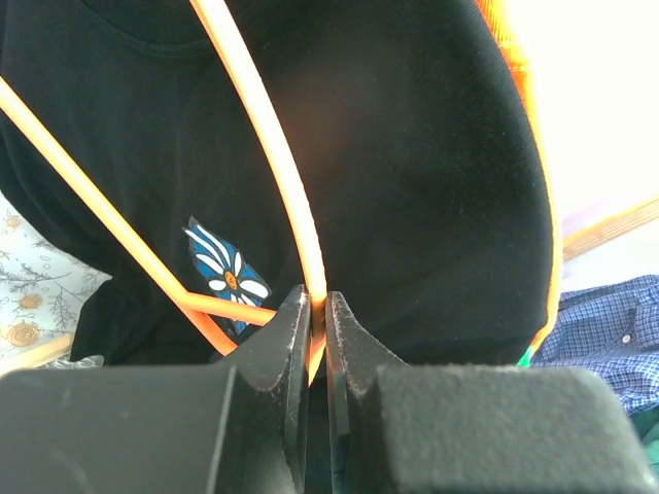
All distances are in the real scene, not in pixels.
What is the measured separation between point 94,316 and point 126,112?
0.911 ft

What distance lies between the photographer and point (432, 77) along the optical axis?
12.4 cm

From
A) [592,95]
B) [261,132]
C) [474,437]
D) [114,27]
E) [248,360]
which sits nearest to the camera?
[474,437]

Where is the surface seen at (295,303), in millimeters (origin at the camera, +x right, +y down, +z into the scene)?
(-8, 16, 127)

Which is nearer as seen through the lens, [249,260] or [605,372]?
[249,260]

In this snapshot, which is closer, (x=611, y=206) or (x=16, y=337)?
(x=16, y=337)

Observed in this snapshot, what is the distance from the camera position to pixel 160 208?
0.879ft

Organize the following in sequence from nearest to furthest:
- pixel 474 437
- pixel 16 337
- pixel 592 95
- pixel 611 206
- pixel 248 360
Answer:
pixel 474 437
pixel 248 360
pixel 16 337
pixel 592 95
pixel 611 206

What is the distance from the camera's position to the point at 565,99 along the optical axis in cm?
52.7

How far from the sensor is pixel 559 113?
0.541m

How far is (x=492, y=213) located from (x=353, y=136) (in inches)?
2.13

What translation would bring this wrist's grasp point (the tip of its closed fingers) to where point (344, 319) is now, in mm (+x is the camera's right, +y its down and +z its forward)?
(8, 1, -39)

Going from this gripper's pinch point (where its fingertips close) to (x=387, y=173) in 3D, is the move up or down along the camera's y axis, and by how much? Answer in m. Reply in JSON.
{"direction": "up", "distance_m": 0.045}

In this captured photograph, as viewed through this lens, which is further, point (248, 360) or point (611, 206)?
point (611, 206)

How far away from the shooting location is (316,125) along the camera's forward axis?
14.8 cm

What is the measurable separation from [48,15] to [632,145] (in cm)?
68.5

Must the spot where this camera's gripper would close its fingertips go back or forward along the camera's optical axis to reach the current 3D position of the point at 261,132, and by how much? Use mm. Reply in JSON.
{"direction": "back", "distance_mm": 28}

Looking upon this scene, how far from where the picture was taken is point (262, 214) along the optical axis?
21.4 cm

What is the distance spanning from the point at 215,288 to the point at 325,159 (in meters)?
0.153

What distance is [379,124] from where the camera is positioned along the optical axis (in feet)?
0.448

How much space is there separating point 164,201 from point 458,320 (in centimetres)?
19.7

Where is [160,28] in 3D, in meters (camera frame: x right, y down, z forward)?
(-0.074, -0.102, 0.184)

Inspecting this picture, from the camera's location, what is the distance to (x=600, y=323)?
667 millimetres

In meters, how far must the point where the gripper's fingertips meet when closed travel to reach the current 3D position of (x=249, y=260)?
0.096

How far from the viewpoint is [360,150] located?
143mm

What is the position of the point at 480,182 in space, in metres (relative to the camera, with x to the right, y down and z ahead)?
(0.052, -0.022, 0.131)

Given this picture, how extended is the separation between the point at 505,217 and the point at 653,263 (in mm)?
808
